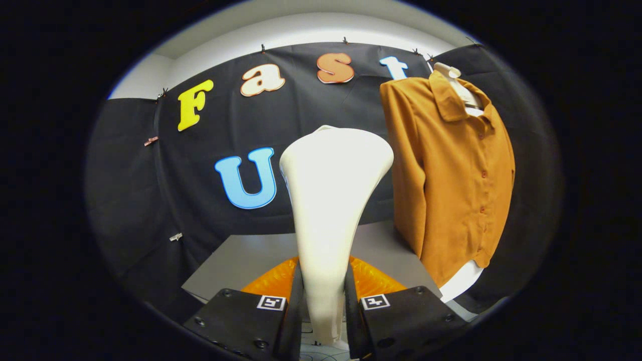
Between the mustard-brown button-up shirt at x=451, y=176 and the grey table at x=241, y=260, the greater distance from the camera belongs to the grey table.
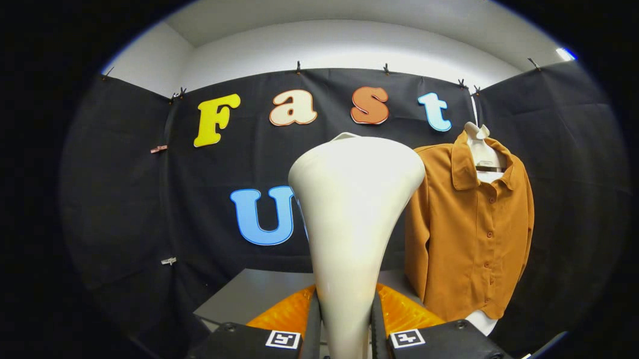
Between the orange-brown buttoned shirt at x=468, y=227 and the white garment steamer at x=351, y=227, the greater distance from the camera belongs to the orange-brown buttoned shirt.
